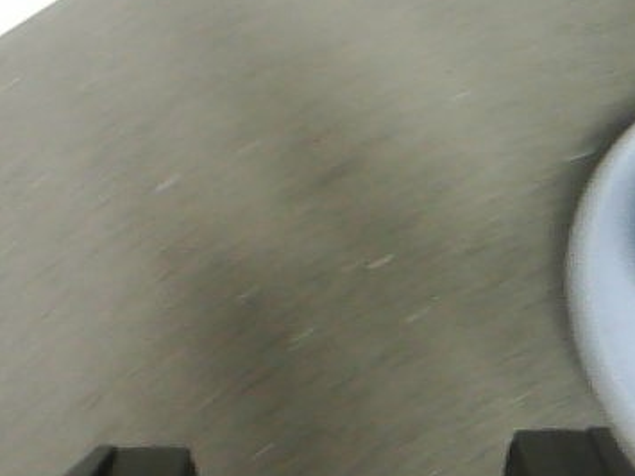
The camera sees the spot at (x=578, y=398) at a depth of 373 millimetres.
The vector from the spot at (x=578, y=398) to the spot at (x=242, y=340) has a length of 158 millimetres.
In the real scene, the spot at (x=399, y=276) and the spot at (x=22, y=353) are separated by 196 millimetres, point to point.
The vector from the spot at (x=412, y=131) to the spot at (x=405, y=144) has a length of 8 millimetres.
